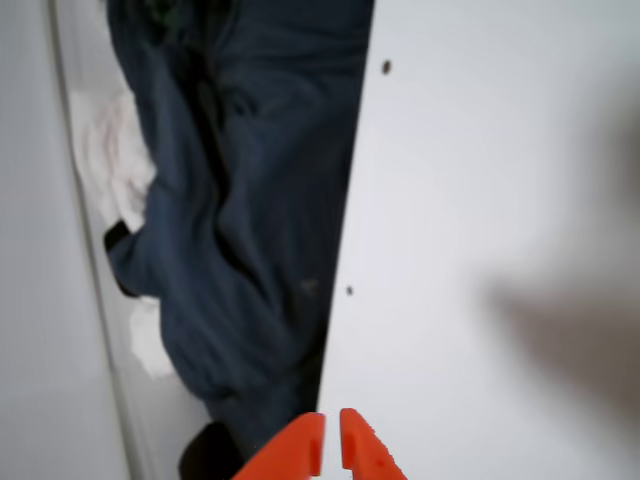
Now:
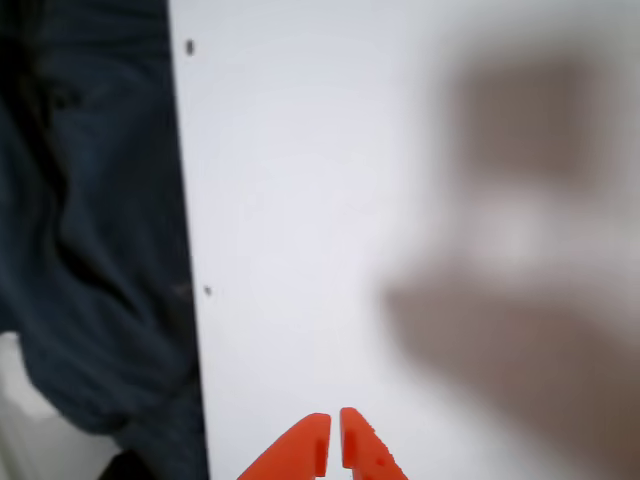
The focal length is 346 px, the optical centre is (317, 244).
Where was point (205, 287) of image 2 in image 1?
[348, 287]
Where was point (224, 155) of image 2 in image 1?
[401, 167]
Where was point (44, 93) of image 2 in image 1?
[221, 100]
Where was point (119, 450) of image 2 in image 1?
[210, 419]
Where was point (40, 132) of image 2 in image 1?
[212, 133]
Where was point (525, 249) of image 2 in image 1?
out of view
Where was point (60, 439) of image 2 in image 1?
[166, 398]
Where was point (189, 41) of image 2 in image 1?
[387, 61]
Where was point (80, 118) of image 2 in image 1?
[255, 124]
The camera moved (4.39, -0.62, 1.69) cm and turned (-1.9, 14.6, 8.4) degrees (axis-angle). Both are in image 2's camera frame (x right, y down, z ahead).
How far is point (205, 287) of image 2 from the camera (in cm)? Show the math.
Same point in image 1: (348, 287)
Lens distortion: small
With the camera's turn undone = (348, 287) rotated by (1.9, -14.6, -8.4) degrees = (265, 277)
Disparity in x = 265 - 205 = 60 px
Pixels from centre = 265 - 317 = -52 px
Depth = (focal length * move right - pixels from centre * move ahead) / disparity = (346 * 4.39 - (-52) * 1.69) / 60 = (1518.94 - (-87.88)) / 60 = 1606.82 / 60 = 26.8 cm
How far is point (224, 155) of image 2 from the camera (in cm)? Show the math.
Same point in image 1: (401, 167)
Lens distortion: small
With the camera's turn undone = (401, 167) rotated by (1.9, -14.6, -8.4) degrees = (299, 152)
Disparity in x = 299 - 224 = 75 px
Pixels from centre = 299 - 317 = -18 px
Depth = (focal length * move right - pixels from centre * move ahead) / disparity = (346 * 4.39 - (-18) * 1.69) / 75 = (1518.94 - (-30.42)) / 75 = 1549.36 / 75 = 20.7 cm
